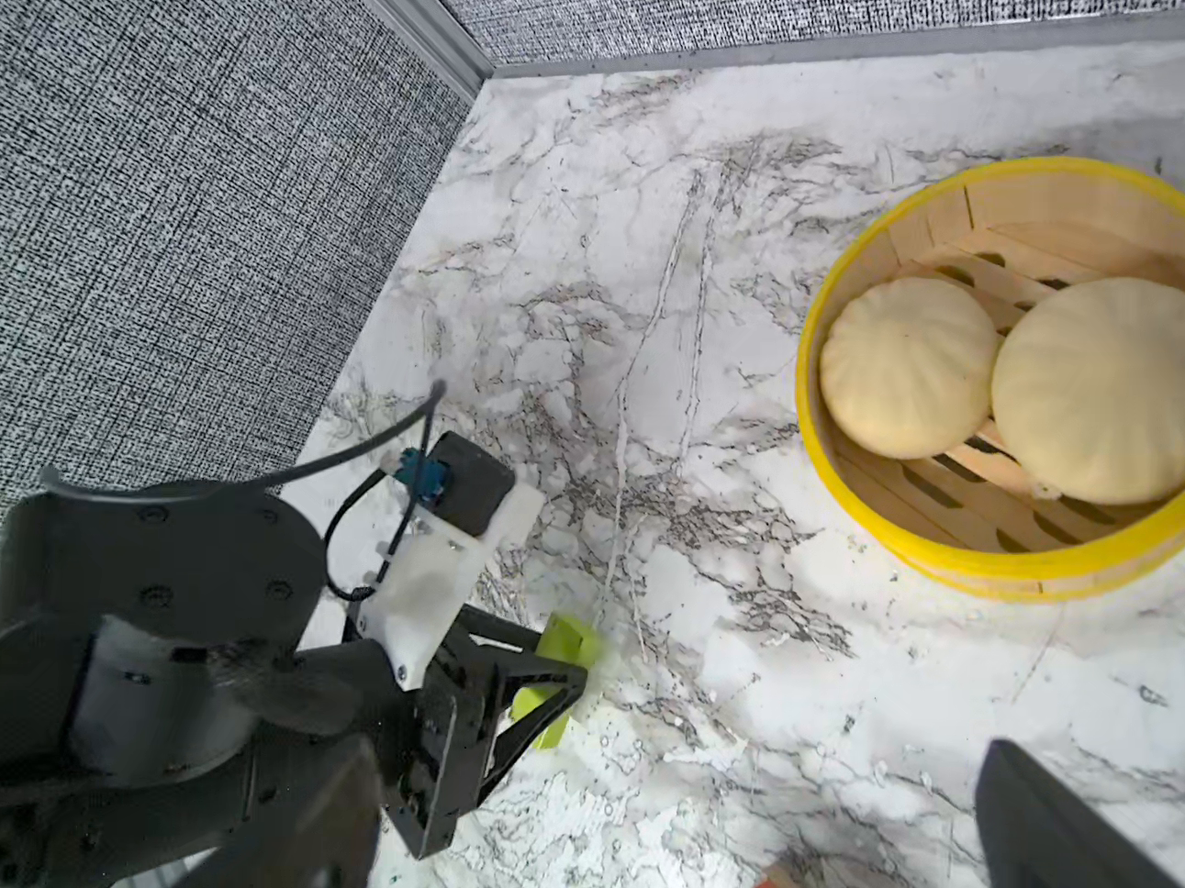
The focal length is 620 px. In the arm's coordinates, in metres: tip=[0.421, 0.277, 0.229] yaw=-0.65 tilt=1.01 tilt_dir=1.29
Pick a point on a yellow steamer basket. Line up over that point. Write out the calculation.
Yellow steamer basket: at (1026, 227)
Spot straight below the gripper: (920, 748)
Offset right in the picture ~ 0.087 m
Offset up in the picture ~ 0.202 m
Picture right, in the arm's axes = (cos(yaw), sin(yaw)) = (cos(-0.65), sin(-0.65)) = (0.796, -0.605)
Picture up, in the arm's axes = (-sin(yaw), cos(yaw)) = (0.605, 0.796)
Move = offset right * picture right + offset up * picture up = 0.087 * (0.796, -0.605) + 0.202 * (0.605, 0.796) = (0.191, 0.108) m
Target = tip + move = (0.421, 0.277) + (0.191, 0.108) = (0.612, 0.385) m
Distance to move = sqrt(0.191**2 + 0.108**2) = 0.219 m
Already lined up (within 0.02 m)? 0.219 >= 0.02, so no
